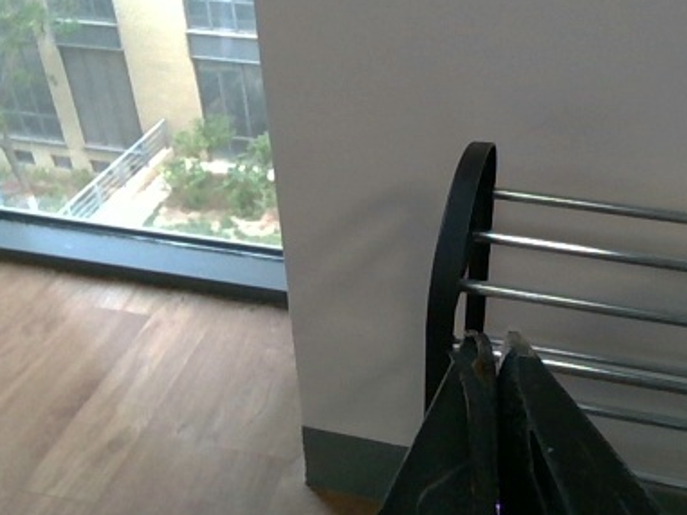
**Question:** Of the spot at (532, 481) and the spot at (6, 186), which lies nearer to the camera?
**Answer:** spot at (532, 481)

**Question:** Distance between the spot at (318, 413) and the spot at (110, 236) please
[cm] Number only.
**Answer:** 66.4

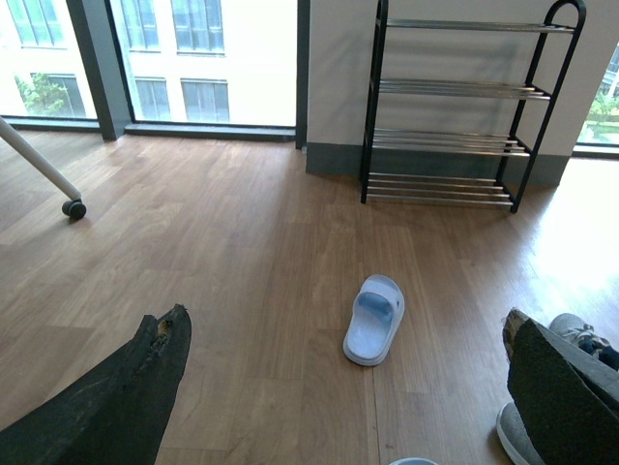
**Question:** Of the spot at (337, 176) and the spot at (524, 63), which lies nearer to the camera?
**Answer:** spot at (524, 63)

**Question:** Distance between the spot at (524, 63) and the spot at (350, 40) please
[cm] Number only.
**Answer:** 53.1

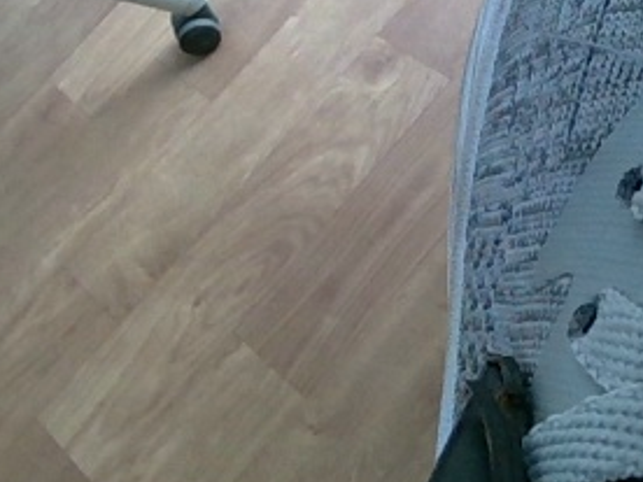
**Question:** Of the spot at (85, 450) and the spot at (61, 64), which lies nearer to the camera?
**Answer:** spot at (85, 450)

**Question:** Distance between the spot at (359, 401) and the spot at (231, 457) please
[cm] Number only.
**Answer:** 11.9

